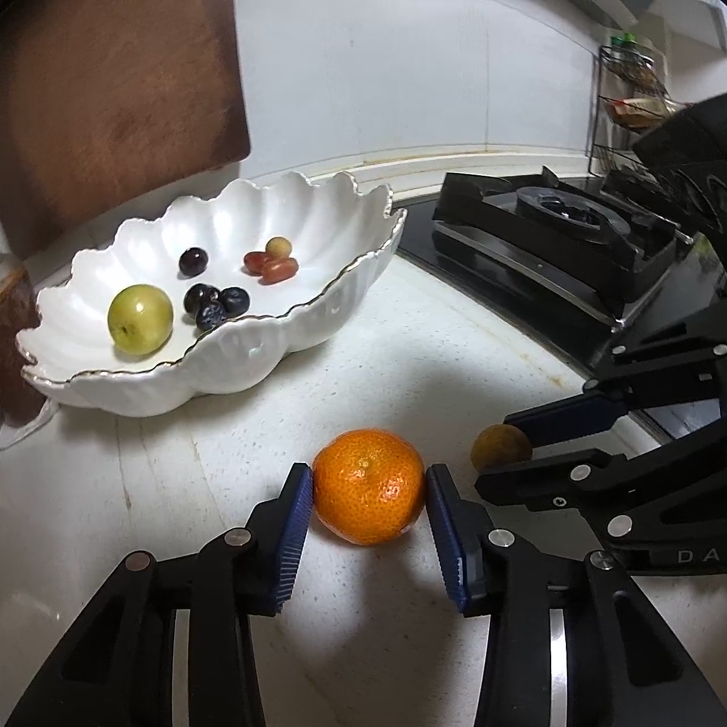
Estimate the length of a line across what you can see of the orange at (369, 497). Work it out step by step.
Actual size ≈ 4.3 cm
Endpoints: (367, 428), (371, 544)
Apparent size = √((371 − 367)² + (544 − 428)²) = 116 px
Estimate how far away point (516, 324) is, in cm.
22.2
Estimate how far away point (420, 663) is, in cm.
9.6
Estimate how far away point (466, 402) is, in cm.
17.8
